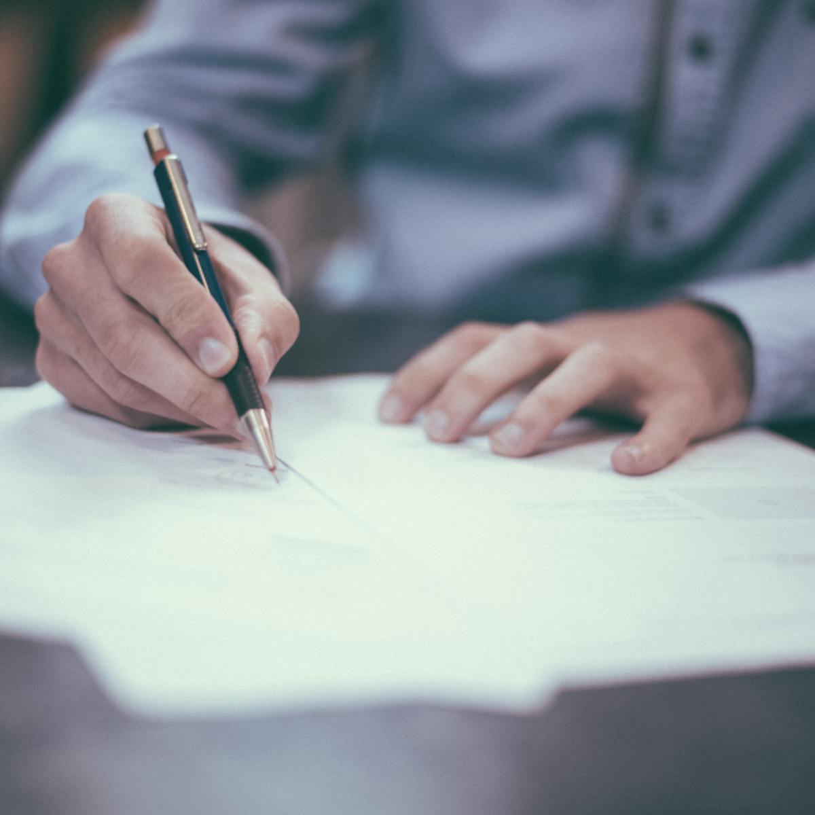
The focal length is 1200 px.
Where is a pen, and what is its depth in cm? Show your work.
Pixel: (210, 284)
Edges: (151, 125), (274, 469)
Size in pixels = sqrt((274 - 151)^2 + (469 - 125)^2) = 365 px
Real size ≈ 12.6 cm
Distance from the camera = focal length * real size / size in pixels = 1200 * 12.6 / 365 = 41.4 cm
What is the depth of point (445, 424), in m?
0.440
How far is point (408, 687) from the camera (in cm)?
28.6
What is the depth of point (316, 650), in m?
0.294
